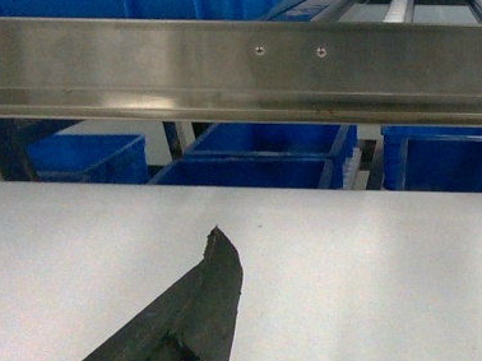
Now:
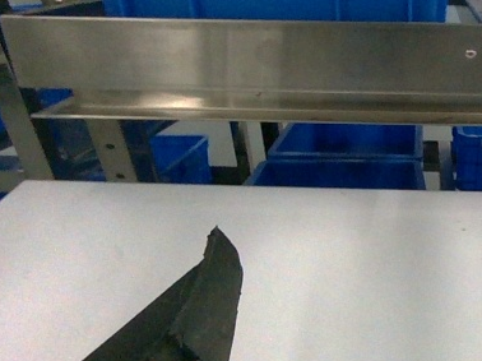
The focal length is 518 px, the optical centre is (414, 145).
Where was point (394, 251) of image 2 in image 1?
[186, 244]
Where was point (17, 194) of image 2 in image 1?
out of view
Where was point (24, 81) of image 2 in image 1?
out of view
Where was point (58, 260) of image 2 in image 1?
out of view
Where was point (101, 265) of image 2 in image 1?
out of view
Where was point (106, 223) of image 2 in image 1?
out of view
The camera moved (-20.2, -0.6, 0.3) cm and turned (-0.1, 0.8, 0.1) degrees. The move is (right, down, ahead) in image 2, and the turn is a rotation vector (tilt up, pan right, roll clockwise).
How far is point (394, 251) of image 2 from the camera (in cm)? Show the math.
Same point in image 1: (186, 244)
Lens distortion: small
Corrected for the turn = (186, 244) rotated by (0.1, -0.8, -0.1) degrees = (178, 244)
Parallax in x = 178 - 394 = -216 px
Pixels from centre = 178 - 414 = -236 px
Depth = (focal length * move right - pixels from centre * move ahead) / parallax = (518 * (-20.2) - (-236) * 0.3) / (-216) = (-10463.6 - (-70.8)) / (-216) = -10392.8 / (-216) = 48.1 cm
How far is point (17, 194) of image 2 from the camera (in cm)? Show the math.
Same point in image 1: out of view, so can't triangulate
Depth by eye: about 53.9 cm
